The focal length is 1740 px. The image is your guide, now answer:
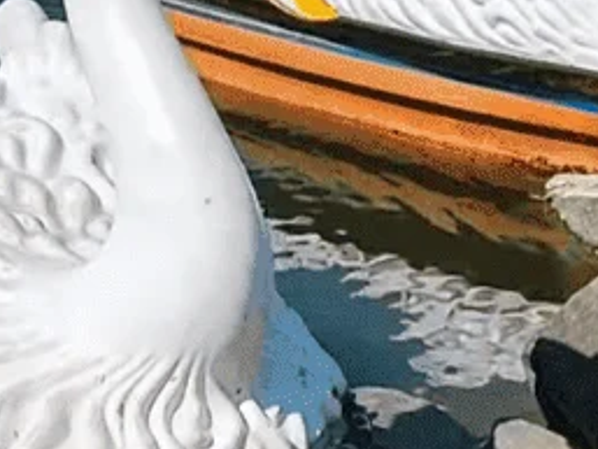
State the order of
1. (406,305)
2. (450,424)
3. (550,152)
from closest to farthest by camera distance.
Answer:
(450,424), (406,305), (550,152)

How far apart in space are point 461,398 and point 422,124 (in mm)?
2879

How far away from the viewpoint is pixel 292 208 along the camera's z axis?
302 inches

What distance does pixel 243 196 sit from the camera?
3865 millimetres

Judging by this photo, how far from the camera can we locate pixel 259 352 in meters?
3.95

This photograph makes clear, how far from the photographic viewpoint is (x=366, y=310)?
6.58 m

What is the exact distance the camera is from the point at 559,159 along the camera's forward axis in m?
8.12

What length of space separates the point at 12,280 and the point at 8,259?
94mm

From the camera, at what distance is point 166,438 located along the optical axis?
3.69 metres

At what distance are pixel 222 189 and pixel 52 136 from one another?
94cm

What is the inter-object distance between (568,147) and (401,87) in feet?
2.87

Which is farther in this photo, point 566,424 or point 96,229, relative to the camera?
point 566,424

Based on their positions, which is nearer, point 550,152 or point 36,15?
point 36,15

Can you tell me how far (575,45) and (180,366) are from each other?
436cm

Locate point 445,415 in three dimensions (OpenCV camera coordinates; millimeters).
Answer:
(425, 555, 5135)

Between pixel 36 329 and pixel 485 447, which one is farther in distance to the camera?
pixel 485 447

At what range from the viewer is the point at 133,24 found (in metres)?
3.88

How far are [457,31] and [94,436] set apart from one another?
4722 mm

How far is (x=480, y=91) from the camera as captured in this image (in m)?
8.12

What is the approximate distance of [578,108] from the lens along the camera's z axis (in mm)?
7873

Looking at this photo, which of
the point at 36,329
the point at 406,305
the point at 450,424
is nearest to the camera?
the point at 36,329

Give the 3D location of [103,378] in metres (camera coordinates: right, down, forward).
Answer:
(-0.41, 0.33, 3.68)

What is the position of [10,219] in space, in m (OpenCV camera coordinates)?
(-0.69, -0.01, 4.12)
